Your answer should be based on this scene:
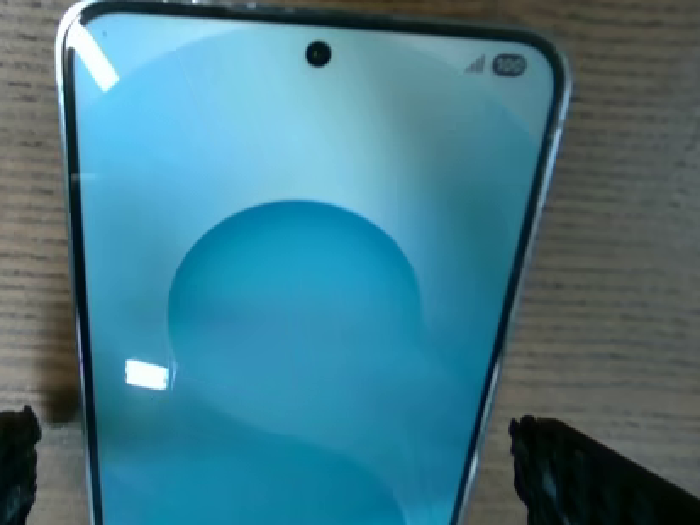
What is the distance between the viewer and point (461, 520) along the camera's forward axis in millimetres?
116

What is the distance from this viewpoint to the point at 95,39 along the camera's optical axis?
0.228ft

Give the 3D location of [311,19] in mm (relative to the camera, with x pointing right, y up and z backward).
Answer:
(-5, 34, -75)

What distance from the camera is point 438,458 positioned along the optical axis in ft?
0.35

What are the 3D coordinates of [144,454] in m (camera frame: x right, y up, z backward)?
(-0.037, -0.035, -0.096)

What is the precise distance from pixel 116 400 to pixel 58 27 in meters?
0.06

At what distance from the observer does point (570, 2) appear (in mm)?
83

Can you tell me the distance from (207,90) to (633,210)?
7.3 centimetres

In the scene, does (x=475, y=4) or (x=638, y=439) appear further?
(x=638, y=439)

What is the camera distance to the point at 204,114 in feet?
0.24

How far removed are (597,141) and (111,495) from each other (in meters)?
0.10

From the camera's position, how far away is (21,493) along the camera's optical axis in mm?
89

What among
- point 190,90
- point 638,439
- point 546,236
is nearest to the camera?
point 190,90

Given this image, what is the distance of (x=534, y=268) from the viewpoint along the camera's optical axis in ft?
0.33

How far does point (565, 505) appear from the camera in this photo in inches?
3.61

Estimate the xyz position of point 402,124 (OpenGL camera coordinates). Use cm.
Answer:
(0.7, 2.0, -7.9)

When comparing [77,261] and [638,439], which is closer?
[77,261]

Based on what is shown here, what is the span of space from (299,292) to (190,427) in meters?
0.03

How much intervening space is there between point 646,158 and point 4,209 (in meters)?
0.10

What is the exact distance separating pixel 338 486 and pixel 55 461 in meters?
0.06

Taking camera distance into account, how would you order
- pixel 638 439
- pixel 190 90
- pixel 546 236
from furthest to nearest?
1. pixel 638 439
2. pixel 546 236
3. pixel 190 90

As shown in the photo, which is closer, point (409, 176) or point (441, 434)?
point (409, 176)

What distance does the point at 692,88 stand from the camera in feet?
0.30
